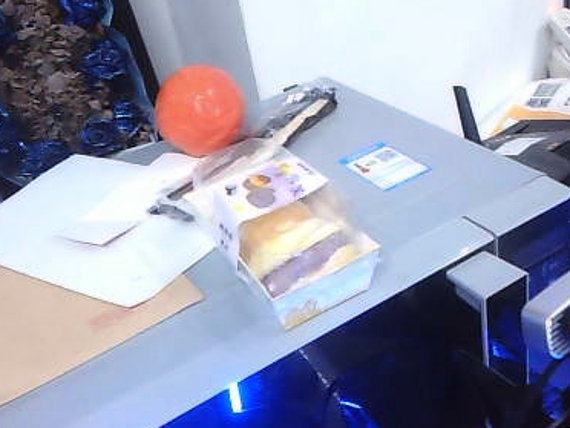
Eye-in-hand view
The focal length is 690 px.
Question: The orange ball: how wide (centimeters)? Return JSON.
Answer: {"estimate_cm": 7.8}

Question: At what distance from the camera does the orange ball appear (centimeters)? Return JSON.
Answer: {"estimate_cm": 57.0}

